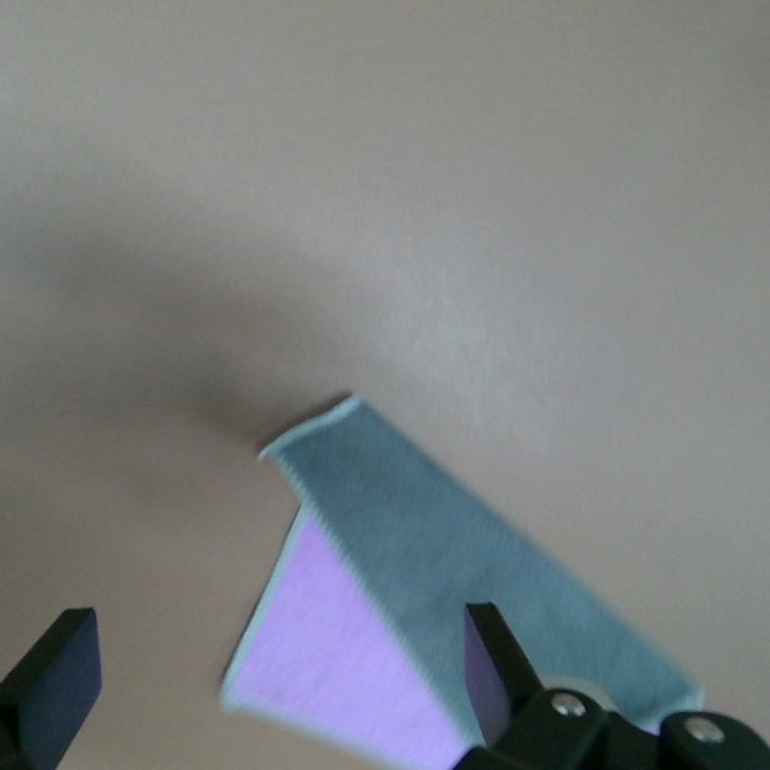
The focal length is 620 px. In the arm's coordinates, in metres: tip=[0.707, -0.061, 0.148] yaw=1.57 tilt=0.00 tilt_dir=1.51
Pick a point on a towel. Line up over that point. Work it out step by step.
Towel: at (449, 563)
Where the gripper would land: (299, 475)
Error right in the image ≈ 0.075 m
Error up in the image ≈ -0.046 m
Image right, in the arm's axes = (cos(yaw), sin(yaw)) = (cos(1.57), sin(1.57)) = (0.001, 1.000)
Image up, in the arm's axes = (-sin(yaw), cos(yaw)) = (-1.000, 0.001)
Move = error right × image right + error up × image up = 0.075 × (0.001, 1.000) + (-0.046) × (-1.000, 0.001) = (0.046, 0.075) m
New position = tip + move = (0.707, -0.061) + (0.046, 0.075) = (0.753, 0.014) m
Length of the move = √(0.046² + 0.075²) = 0.088 m
Already lined up (within 0.02 m)? 0.088 ≥ 0.02, so no
